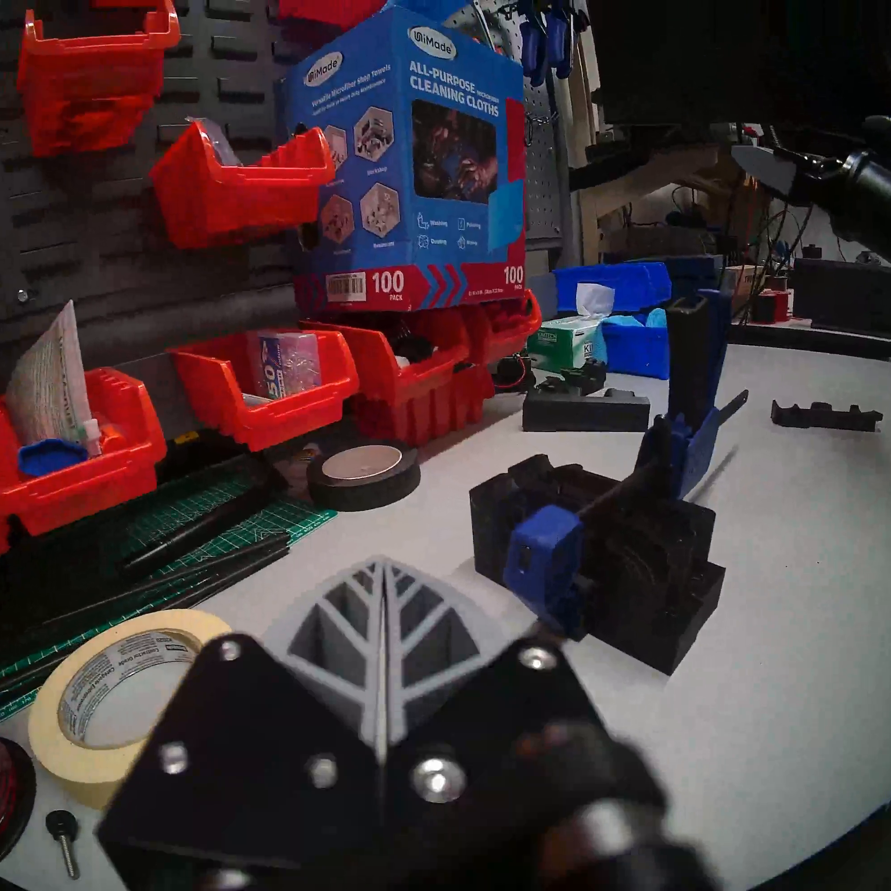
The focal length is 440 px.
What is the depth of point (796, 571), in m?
0.224
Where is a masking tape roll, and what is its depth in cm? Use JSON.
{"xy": [173, 635], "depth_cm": 23.7}
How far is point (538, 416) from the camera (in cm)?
48.8
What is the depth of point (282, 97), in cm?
38.4
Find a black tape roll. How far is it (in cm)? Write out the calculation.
Location: (372, 474)
Edges: (309, 491), (418, 463)
Apparent size = √((418 - 309)² + (491 - 463)²) = 113 px
Real size ≈ 10.3 cm
Depth = focal length · real size / apparent size = 440 · 10.3 / 113 = 40.1 cm
